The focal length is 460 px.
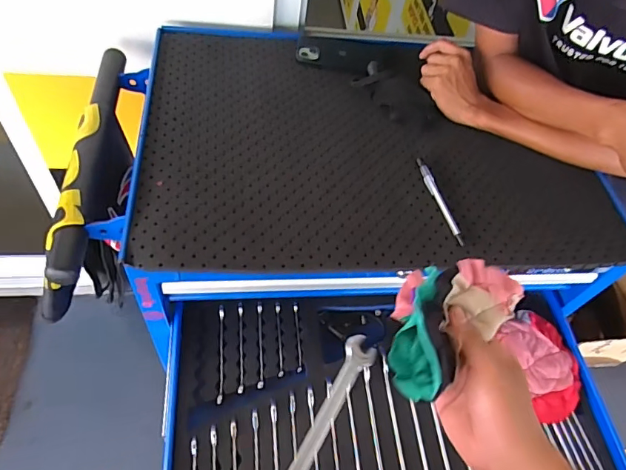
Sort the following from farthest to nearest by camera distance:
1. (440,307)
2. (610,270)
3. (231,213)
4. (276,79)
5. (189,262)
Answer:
(276,79)
(610,270)
(231,213)
(189,262)
(440,307)

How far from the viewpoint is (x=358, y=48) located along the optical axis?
793 mm

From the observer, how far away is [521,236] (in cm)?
60.7

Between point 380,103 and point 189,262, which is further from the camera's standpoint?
point 380,103

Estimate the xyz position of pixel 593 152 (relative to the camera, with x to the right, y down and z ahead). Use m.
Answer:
(0.397, -0.117, 0.645)

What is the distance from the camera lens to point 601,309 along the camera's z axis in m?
1.654

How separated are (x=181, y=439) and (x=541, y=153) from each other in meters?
0.650

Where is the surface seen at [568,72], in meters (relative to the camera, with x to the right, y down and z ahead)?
(0.389, -0.247, 0.695)

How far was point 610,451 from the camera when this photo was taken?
61.5 cm

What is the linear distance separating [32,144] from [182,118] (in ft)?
1.805

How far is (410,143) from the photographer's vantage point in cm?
68.5

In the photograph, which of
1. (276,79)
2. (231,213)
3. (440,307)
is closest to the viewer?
(440,307)

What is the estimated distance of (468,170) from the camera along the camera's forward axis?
2.196ft

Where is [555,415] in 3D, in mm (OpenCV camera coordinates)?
(333, 248, 628)

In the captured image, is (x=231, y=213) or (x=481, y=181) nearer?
(x=231, y=213)

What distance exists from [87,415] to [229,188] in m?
1.039

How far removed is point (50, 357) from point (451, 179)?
1.264 m

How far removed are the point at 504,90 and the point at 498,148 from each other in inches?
3.74

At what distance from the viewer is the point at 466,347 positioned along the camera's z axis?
37.7cm

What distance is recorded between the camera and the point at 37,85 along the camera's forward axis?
916mm

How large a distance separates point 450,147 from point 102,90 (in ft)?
1.826

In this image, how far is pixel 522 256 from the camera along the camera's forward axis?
23.27 inches

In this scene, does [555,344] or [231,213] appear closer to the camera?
[231,213]
